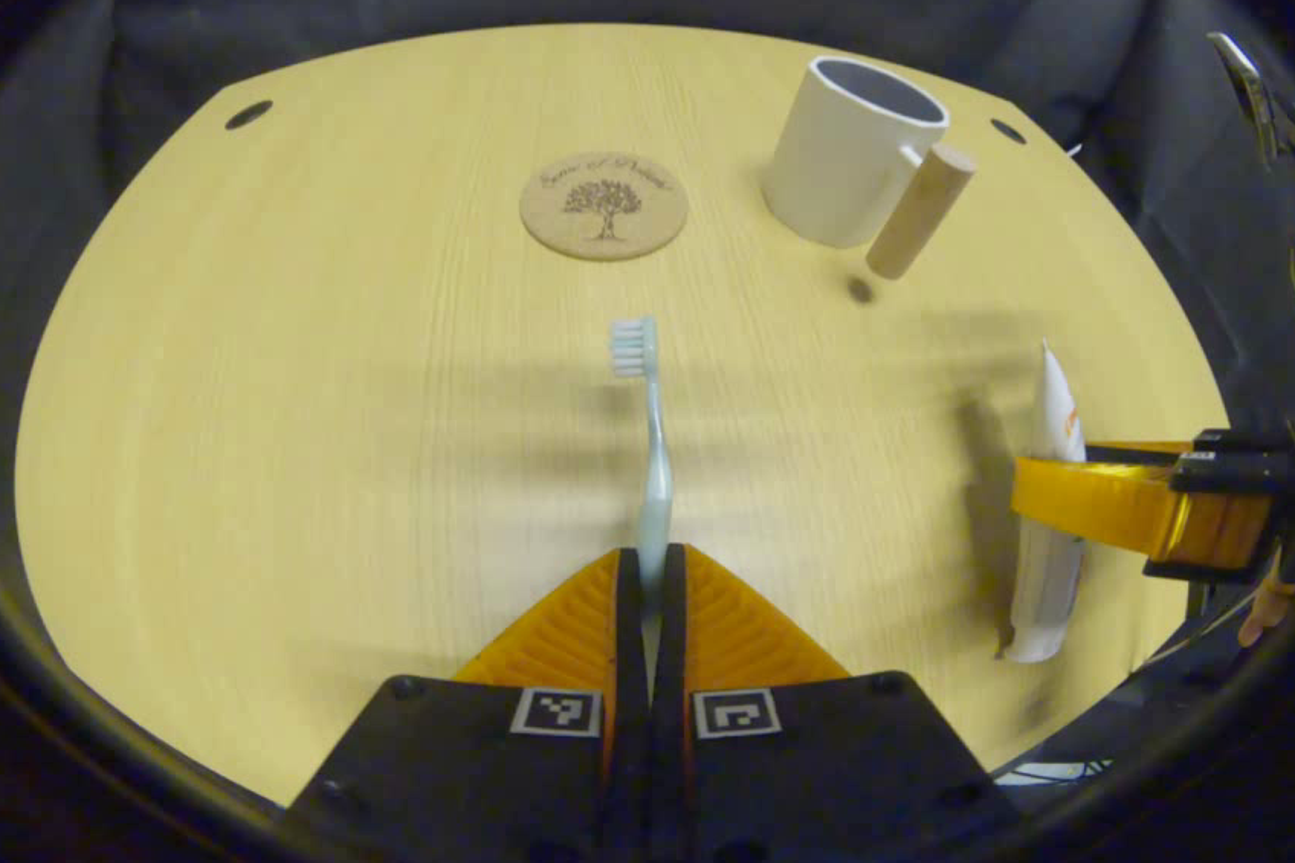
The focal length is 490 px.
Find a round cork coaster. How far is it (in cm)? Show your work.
Pixel: (600, 206)
Edge pixels: (519, 206), (686, 206)
Size in pixels = 686 − 519 = 167 px
True size ≈ 9.1 cm
Distance from the camera = focal length × true size ÷ size in pixels = 490 × 9.1 ÷ 167 = 26.7 cm
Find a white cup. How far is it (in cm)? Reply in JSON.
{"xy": [866, 127], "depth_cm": 19.6}
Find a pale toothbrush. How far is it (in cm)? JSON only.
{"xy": [634, 333], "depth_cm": 15.5}
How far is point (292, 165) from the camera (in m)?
0.271
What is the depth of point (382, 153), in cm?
27.6
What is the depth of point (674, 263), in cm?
24.0
